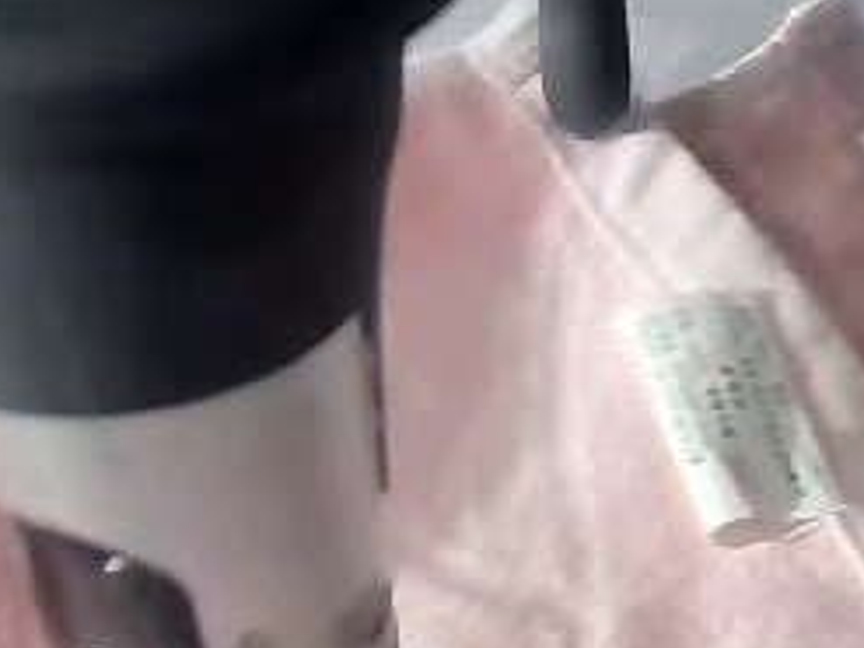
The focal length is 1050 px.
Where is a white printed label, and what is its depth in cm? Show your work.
Location: (708, 348)
Endpoints: (686, 297), (775, 525)
Size in the image = sqrt((775 - 686)^2 + (525 - 297)^2) = 245 px
Actual size: about 4.1 cm
Depth = focal length * actual size / size in the image = 1050 * 4.1 / 245 = 17.6 cm
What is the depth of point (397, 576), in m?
0.163
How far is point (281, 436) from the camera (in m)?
0.065
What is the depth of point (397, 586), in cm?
16.3
